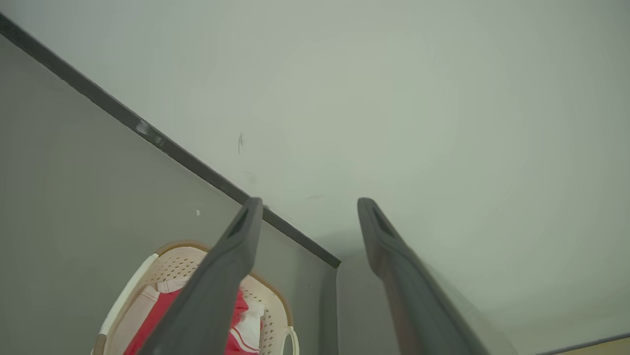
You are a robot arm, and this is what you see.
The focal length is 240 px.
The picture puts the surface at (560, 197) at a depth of 24.8 in.
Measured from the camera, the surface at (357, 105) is 21.0 in away.
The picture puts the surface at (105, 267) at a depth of 15.4 in.
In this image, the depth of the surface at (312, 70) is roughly 19.5 in.
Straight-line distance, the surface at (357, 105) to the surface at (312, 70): 4.8 in.
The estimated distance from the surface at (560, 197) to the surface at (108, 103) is 47.1 in.
